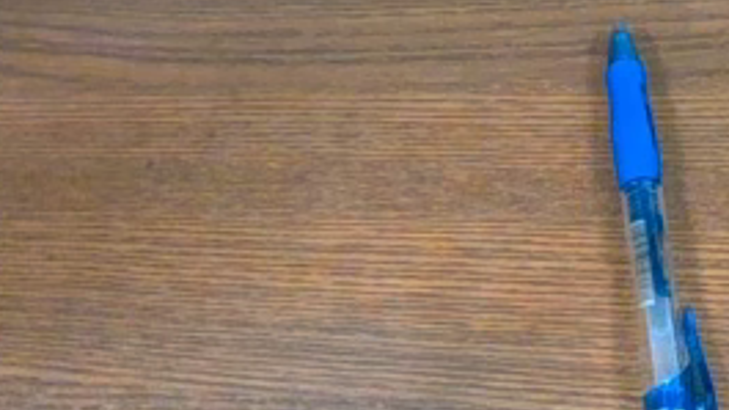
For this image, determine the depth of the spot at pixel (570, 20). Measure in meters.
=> Approximately 0.267 meters.
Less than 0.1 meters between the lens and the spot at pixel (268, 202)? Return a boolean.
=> False
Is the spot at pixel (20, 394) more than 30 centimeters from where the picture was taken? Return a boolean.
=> False
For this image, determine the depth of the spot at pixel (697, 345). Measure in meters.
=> Approximately 0.195 meters.
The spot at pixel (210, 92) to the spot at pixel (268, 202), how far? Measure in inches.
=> Approximately 2.0 inches.
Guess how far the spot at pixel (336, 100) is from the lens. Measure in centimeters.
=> Approximately 27.6 centimeters.
